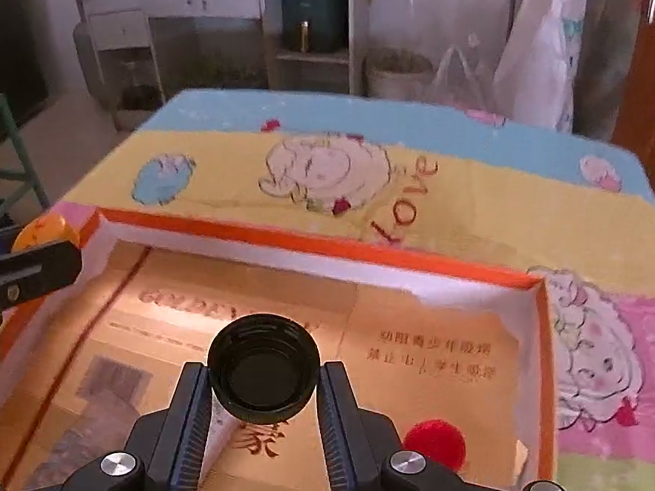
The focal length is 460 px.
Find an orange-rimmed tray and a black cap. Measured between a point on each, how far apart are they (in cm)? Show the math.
Orange-rimmed tray: at (313, 245), depth: about 26.8 cm
Black cap: at (265, 375), depth: about 12.1 cm
Gap across the image: about 4.8 cm
Depth gap = 26.8 - 12.1 = 14.7 cm
Straight-line distance = sqrt(gap across the image^2 + depth gap^2) = sqrt(4.8^2 + 14.7^2) = 15.5 cm
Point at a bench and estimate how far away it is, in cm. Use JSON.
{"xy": [499, 188], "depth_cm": 33.8}
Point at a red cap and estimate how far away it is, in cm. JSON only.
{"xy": [434, 442], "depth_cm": 18.5}
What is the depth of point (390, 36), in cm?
178.0
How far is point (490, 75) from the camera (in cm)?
134.6
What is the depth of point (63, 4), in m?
2.18
